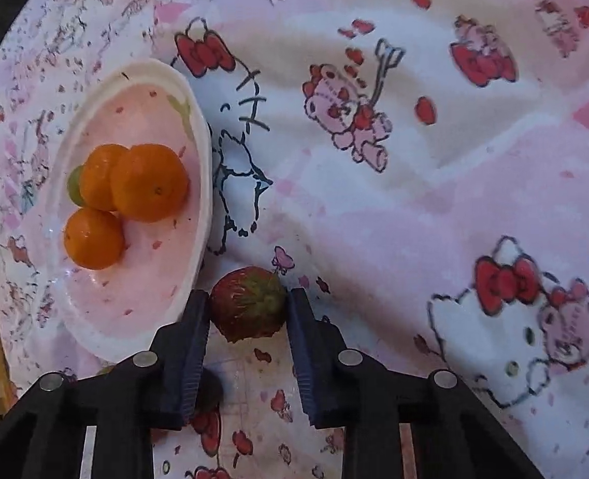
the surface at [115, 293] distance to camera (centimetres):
20.1
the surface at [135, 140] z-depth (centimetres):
19.8
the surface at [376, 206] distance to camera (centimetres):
11.5
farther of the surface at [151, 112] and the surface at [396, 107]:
surface at [151, 112]
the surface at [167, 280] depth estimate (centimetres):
17.3
